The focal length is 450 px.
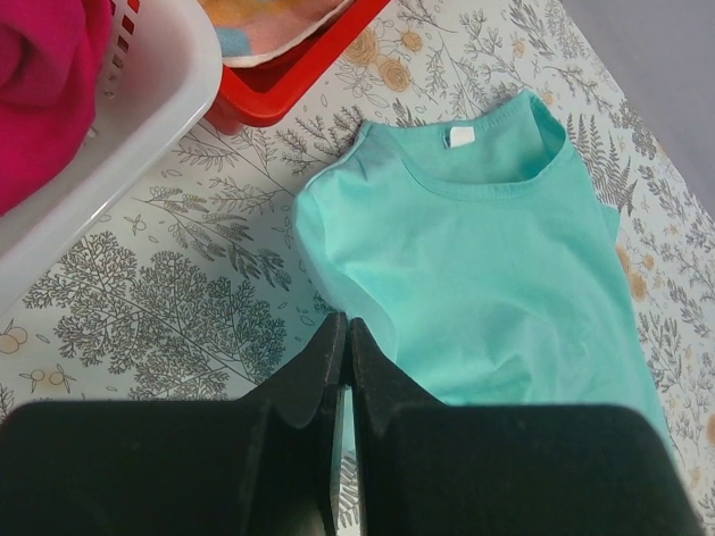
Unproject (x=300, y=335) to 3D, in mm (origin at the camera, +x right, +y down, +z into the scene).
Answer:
(-39, 47, 307)

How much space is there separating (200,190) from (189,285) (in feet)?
0.203

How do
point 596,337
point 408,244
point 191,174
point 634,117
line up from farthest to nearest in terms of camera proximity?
point 634,117
point 596,337
point 408,244
point 191,174

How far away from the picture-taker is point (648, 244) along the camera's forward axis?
0.512 m

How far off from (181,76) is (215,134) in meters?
0.105

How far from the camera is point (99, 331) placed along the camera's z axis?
0.823 feet

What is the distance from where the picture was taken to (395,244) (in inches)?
13.06

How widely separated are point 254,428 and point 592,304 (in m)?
0.458

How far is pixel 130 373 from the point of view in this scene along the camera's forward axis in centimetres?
25.6

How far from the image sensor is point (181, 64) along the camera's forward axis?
7.50 inches

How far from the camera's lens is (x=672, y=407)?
1.661 feet

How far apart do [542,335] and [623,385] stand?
0.409 ft

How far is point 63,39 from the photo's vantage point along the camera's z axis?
0.172 metres

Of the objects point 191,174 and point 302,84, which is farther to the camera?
point 191,174

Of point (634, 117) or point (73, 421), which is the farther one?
point (634, 117)

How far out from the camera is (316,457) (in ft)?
0.149

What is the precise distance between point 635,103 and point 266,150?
1.513 ft

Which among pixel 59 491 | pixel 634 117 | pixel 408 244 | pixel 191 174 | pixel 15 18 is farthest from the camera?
pixel 634 117

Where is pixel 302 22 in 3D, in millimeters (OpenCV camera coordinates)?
(-35, -158, 286)

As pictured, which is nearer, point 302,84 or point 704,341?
point 302,84

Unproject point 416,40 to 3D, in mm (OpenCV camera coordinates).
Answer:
(50, -194, 380)

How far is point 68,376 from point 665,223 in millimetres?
613

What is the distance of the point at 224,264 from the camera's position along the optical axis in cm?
28.8
